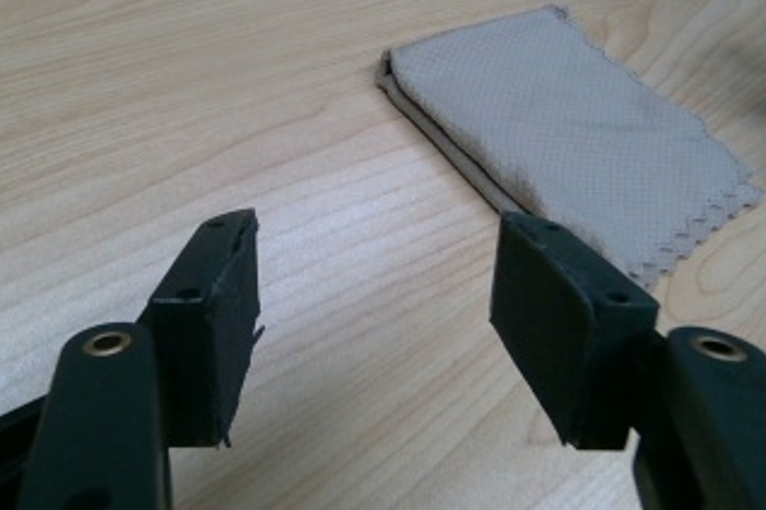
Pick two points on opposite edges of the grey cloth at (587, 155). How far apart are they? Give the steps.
Physical size ≈ 12.9 cm
Edges: (439, 34), (695, 243)
Size in the image = √((695 - 439)² + (243 - 34)²) = 330 px
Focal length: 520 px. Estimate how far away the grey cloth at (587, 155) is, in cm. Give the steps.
Distance = focal length × physical size / size in the image = 520 × 12.9 / 330 = 20.3 cm
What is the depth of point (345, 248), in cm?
16.2
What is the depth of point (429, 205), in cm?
18.0
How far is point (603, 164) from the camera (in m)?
0.209
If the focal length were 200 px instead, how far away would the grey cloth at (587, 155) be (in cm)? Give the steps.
Distance = focal length × physical size / size in the image = 200 × 12.9 / 330 = 7.8 cm
